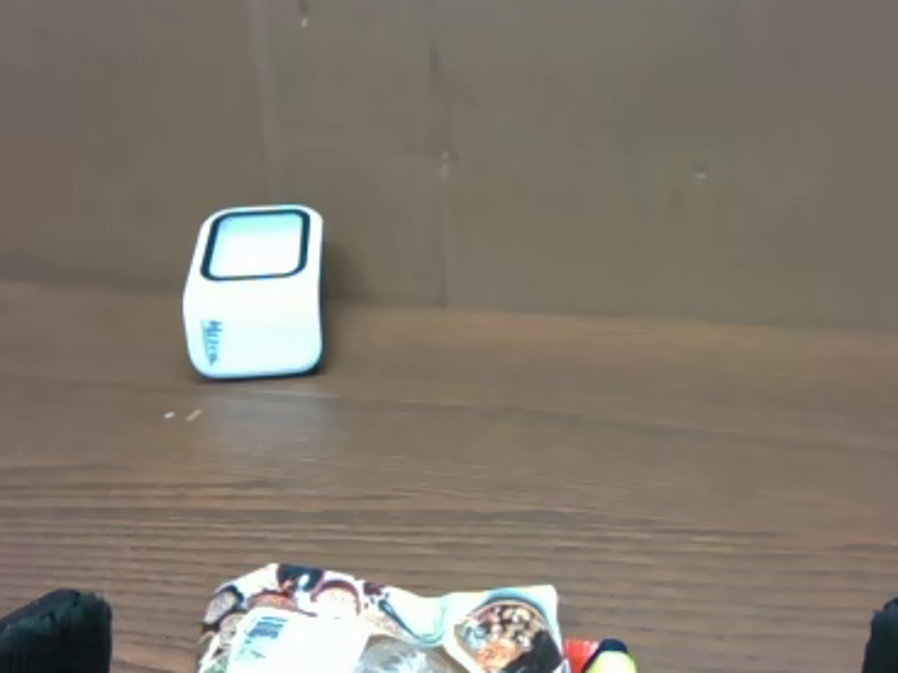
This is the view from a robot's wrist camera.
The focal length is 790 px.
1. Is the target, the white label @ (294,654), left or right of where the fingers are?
left
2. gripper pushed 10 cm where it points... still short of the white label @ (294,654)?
yep
